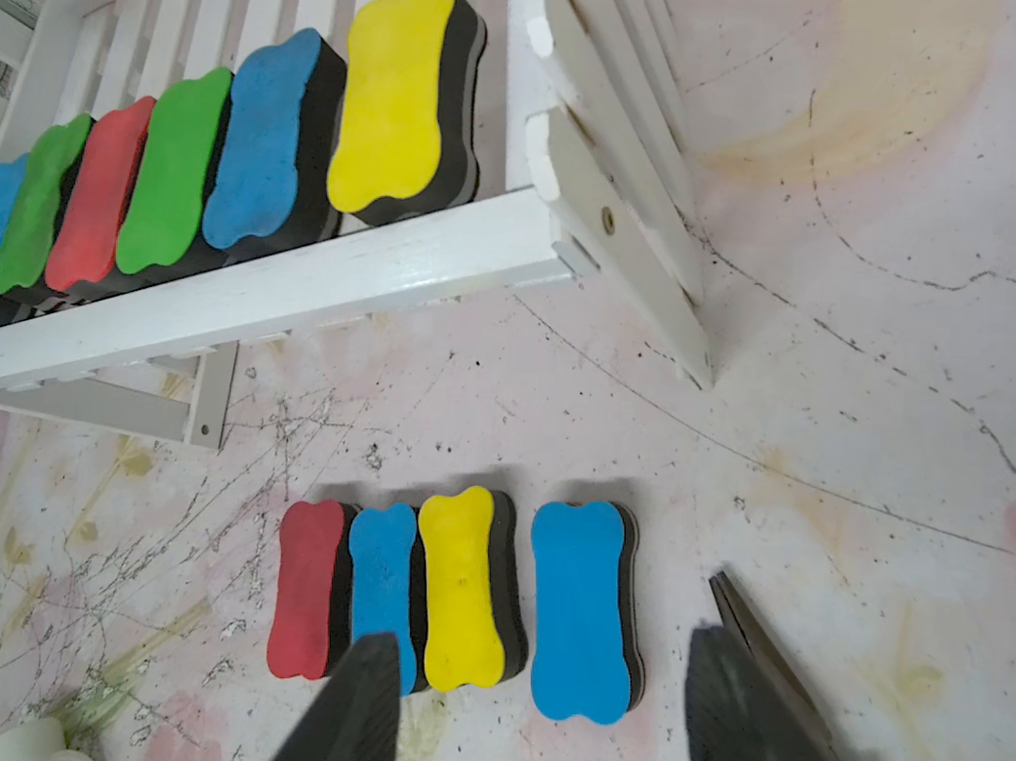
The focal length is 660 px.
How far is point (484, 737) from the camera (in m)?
0.26
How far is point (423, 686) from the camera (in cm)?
26.7
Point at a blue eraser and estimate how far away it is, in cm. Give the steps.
Position in the image: (587, 671)
Endpoints: (536, 614), (632, 613)
Apparent size = √((632 - 536)² + (614 - 613)²) = 96 px
Actual size ≈ 3.7 cm
Depth = focal length × actual size / apparent size = 660 × 3.7 / 96 = 25.4 cm
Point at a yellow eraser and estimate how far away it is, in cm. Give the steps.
Position in the image: (476, 634)
Endpoints: (427, 591), (515, 584)
Apparent size = √((515 - 427)² + (591 - 584)²) = 88 px
Actual size ≈ 3.7 cm
Depth = focal length × actual size / apparent size = 660 × 3.7 / 88 = 27.8 cm
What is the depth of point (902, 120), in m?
0.28
